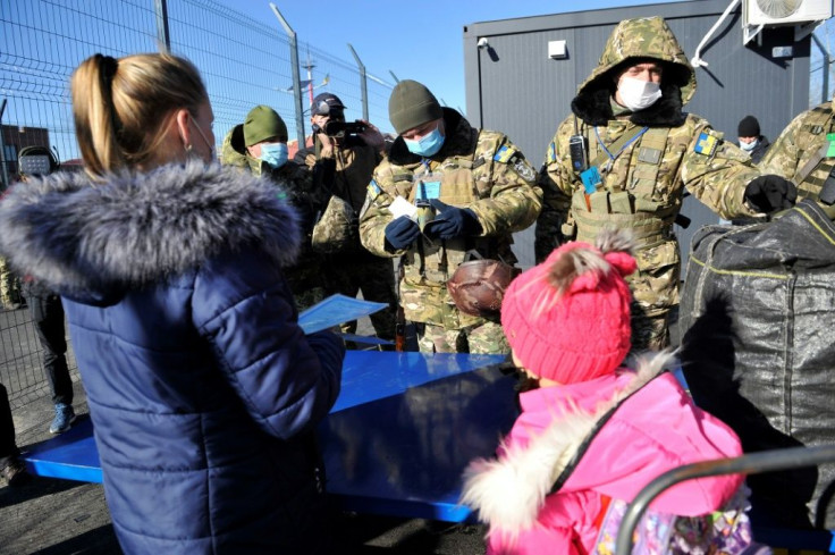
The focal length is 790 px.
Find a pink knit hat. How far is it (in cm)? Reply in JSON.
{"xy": [573, 311], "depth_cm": 151.7}
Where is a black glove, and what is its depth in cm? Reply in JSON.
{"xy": [452, 221], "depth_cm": 253.4}
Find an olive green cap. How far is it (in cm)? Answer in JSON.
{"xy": [412, 106], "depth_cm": 266.1}
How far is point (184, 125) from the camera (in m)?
1.541
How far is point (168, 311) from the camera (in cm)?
142.2
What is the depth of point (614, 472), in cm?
144.9
